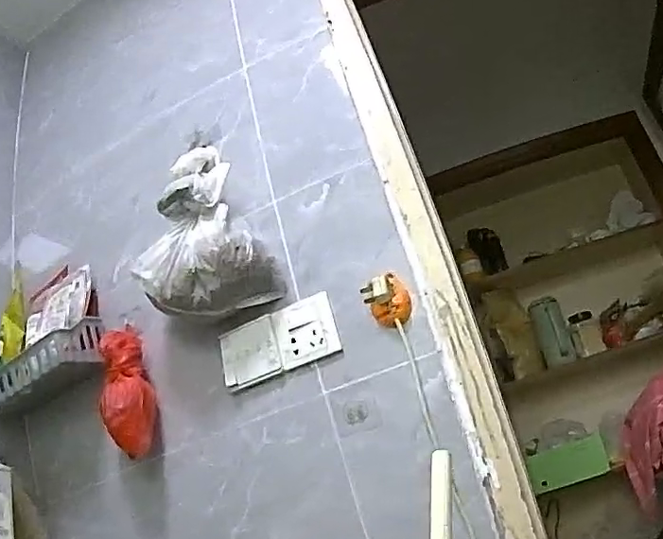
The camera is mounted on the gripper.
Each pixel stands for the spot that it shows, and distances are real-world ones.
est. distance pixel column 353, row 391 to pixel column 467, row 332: 166 mm
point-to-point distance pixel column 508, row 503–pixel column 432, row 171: 1700 mm
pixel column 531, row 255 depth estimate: 2058 mm
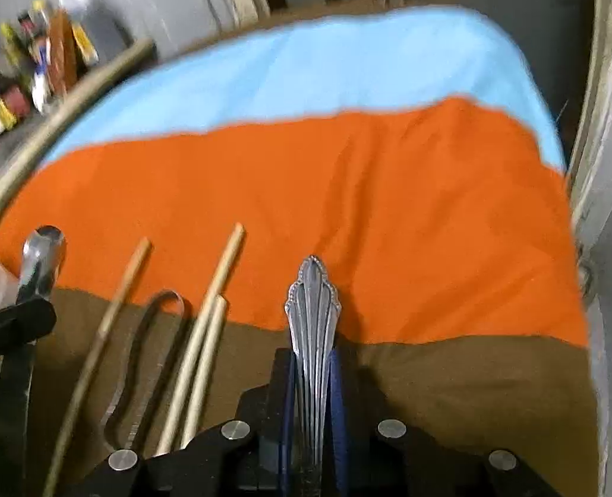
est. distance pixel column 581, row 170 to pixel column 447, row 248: 828 mm
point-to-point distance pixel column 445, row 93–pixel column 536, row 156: 73 mm
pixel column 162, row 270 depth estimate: 192 mm
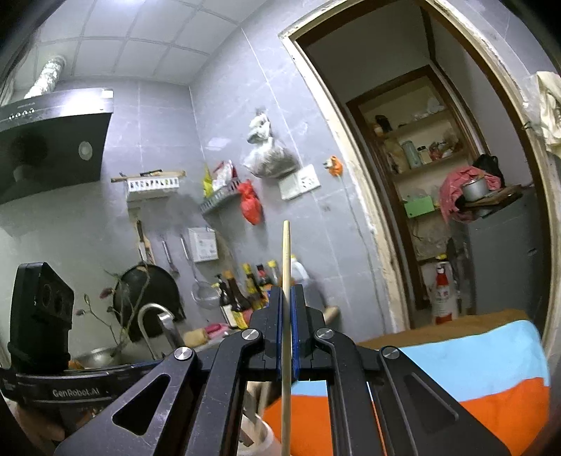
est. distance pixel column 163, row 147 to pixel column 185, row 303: 817 mm
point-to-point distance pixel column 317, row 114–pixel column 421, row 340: 779 mm
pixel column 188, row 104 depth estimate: 1145 mm
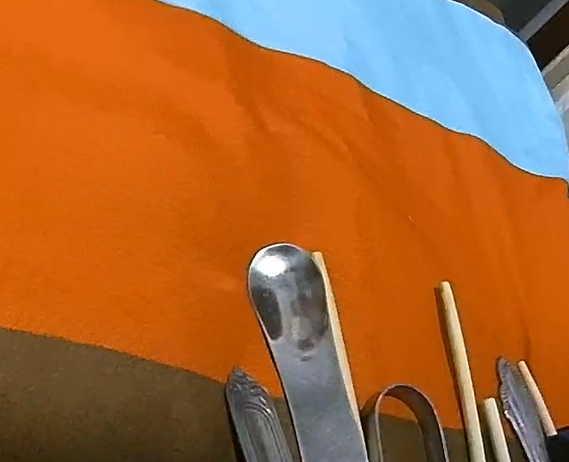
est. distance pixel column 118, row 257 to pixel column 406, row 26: 232 mm
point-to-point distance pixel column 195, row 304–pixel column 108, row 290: 23 mm
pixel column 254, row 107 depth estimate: 189 mm
